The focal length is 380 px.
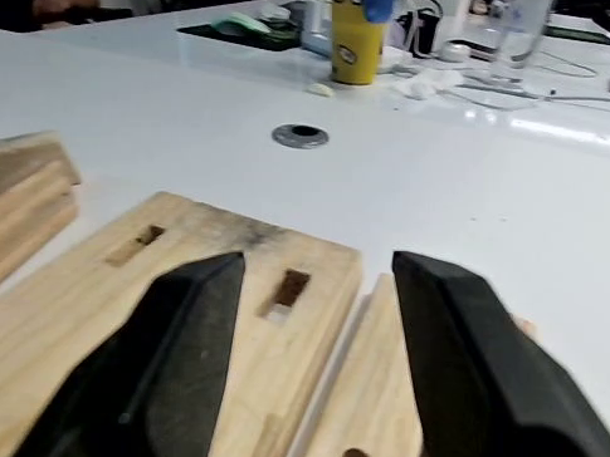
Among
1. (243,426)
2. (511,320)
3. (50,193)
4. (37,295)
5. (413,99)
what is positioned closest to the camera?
(511,320)

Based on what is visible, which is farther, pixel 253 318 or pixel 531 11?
pixel 531 11

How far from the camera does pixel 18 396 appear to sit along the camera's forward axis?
0.133 m

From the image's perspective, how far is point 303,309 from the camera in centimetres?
17.0

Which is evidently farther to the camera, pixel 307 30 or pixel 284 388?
pixel 307 30

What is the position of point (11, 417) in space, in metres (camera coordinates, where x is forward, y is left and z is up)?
(0.127, 0.100, -0.065)

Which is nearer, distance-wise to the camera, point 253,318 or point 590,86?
point 253,318

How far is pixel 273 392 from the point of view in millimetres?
138

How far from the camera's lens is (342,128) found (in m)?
0.435

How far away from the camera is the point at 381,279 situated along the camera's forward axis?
192 millimetres

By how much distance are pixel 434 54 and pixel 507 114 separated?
358 mm

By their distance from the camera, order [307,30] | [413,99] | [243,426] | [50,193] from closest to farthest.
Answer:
[243,426] < [50,193] < [413,99] < [307,30]

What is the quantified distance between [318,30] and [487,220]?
0.602 meters

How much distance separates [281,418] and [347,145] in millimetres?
308

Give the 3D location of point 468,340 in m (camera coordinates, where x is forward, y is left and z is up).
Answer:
(0.059, -0.026, -0.018)

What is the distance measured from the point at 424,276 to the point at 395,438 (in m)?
0.082

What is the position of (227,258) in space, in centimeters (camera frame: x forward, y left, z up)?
(9.3, 1.9, -0.7)

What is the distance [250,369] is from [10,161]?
0.235 meters

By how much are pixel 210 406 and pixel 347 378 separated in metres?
0.081

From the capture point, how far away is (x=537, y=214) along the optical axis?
1.000ft

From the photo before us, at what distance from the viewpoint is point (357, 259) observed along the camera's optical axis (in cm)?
20.2

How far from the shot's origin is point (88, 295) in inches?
6.74

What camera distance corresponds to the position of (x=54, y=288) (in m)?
0.175
